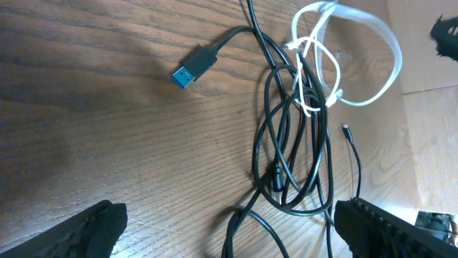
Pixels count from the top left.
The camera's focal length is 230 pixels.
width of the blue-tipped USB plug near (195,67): 1.5 cm.
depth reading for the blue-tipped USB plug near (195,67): 17.5 cm.
